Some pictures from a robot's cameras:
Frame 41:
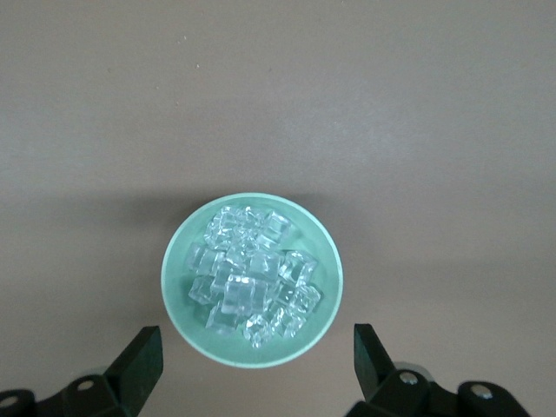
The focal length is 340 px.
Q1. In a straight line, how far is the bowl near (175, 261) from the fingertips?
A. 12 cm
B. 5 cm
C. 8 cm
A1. A

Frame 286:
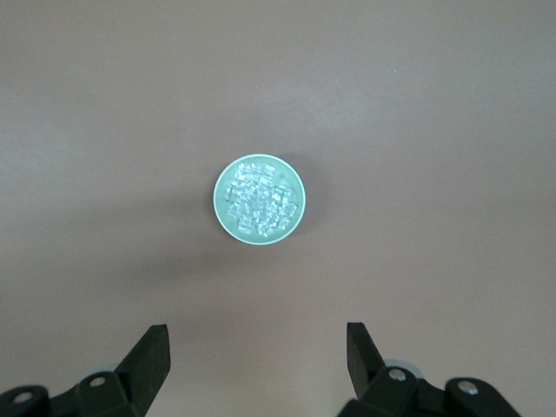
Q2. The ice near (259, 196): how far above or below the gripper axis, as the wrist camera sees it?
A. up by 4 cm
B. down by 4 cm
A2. A

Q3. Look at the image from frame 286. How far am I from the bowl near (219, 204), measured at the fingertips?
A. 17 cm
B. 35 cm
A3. B

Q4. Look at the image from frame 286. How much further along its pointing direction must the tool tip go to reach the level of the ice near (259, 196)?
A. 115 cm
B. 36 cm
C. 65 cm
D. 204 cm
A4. B

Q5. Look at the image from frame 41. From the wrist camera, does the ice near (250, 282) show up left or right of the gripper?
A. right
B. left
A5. B

